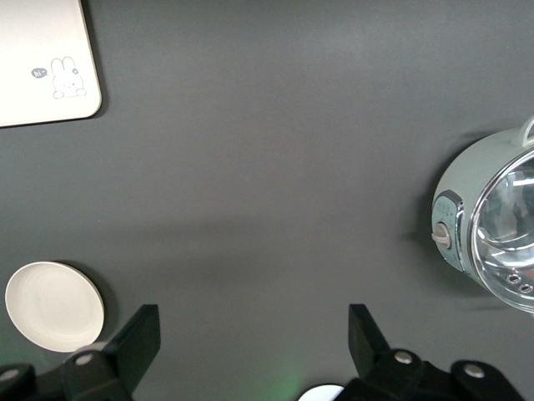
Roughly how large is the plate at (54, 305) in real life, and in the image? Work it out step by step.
Physical span ≈ 20.8 cm
Edges: (9, 283), (101, 329)
Apparent span = √((101 − 9)² + (329 − 283)²) = 103 px
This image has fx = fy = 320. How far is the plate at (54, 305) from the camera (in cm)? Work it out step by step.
Distance = focal length × physical span ÷ apparent span = 320 × 20.8 ÷ 103 = 64.6 cm
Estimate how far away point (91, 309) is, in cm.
64.7
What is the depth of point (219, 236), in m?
0.59
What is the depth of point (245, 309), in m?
0.62
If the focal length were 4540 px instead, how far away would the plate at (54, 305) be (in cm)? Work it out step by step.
Distance = focal length × physical span ÷ apparent span = 4540 × 20.8 ÷ 103 = 916.8 cm
